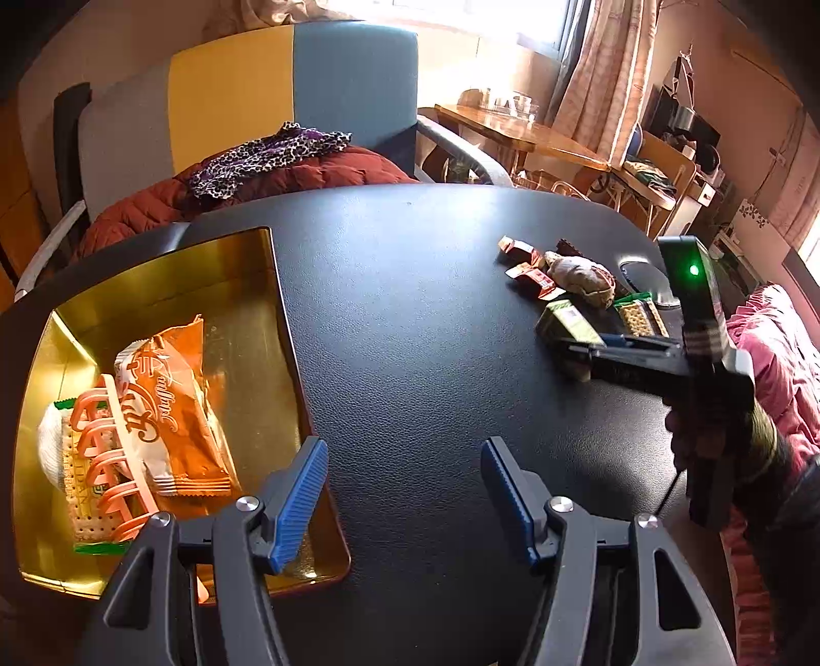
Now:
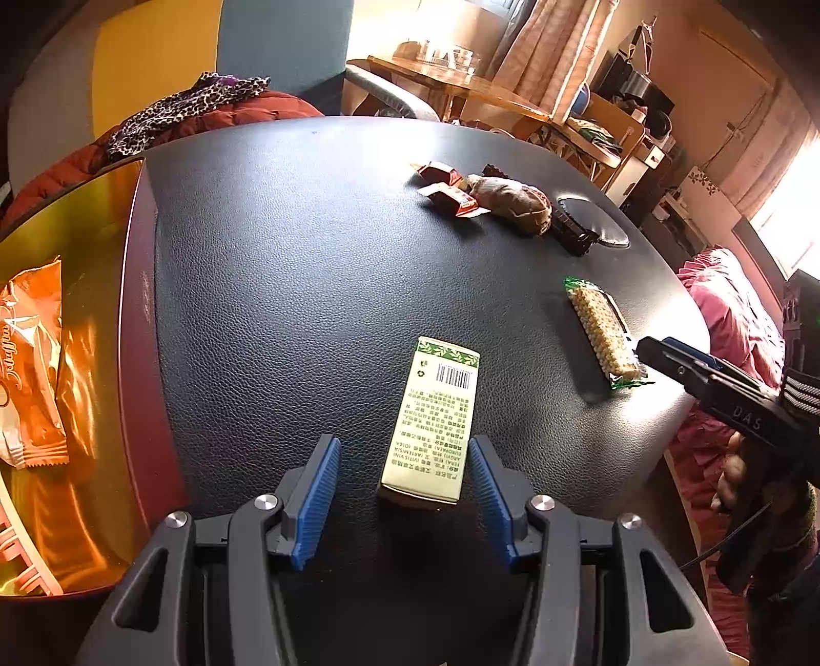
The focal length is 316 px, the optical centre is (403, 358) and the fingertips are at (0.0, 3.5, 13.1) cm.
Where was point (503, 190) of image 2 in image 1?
[575, 270]
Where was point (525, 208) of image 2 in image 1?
[594, 287]
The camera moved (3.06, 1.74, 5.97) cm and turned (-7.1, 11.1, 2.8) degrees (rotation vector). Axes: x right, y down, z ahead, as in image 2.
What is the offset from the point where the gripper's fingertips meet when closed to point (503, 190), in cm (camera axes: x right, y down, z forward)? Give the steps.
In image 1: (575, 270)
Lens distortion: too large to triangulate
Depth ≈ 26.9 cm
Right of the camera ≈ 9.9 cm
Down from the camera ≈ -16.6 cm
From the fingertips = (right, down, depth) − fingertips = (9.9, -16.6, 26.9) − (0.0, 3.5, 13.1) = (9.9, -20.1, 13.8) cm
Between the fingers? no
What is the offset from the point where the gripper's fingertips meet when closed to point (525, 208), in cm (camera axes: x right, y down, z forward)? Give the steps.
In image 1: (594, 287)
Lens distortion: too large to triangulate
Depth ≈ 26.4 cm
Right of the camera ≈ 11.8 cm
Down from the camera ≈ -14.5 cm
From the fingertips = (right, down, depth) − fingertips = (11.8, -14.5, 26.4) − (0.0, 3.5, 13.1) = (11.8, -18.0, 13.3) cm
Between the fingers? no
